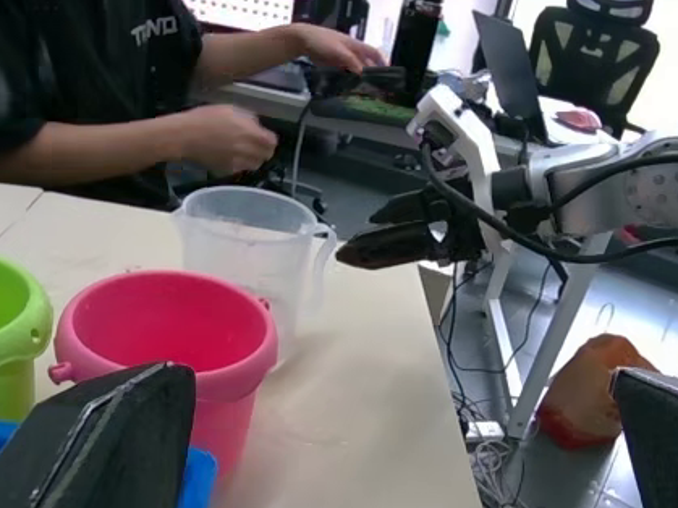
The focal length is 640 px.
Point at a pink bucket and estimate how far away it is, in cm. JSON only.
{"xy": [191, 319], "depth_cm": 37.1}
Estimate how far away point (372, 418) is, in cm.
44.6
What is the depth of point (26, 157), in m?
0.778
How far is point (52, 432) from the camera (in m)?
0.068
